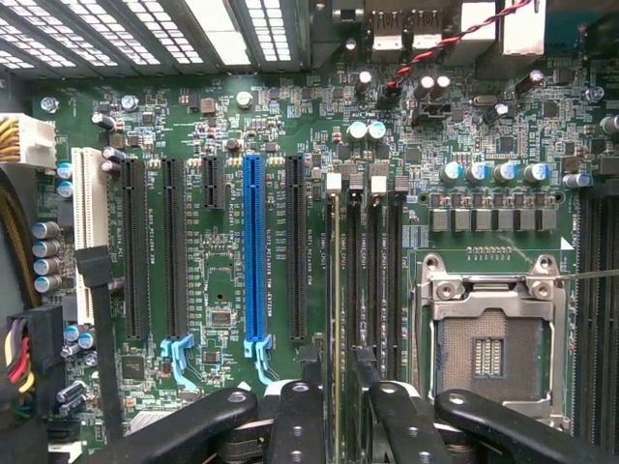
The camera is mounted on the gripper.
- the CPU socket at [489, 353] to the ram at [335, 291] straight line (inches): 3
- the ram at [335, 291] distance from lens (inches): 8
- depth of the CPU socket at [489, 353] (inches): 8
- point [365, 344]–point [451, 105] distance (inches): 5
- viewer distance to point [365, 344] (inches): 8
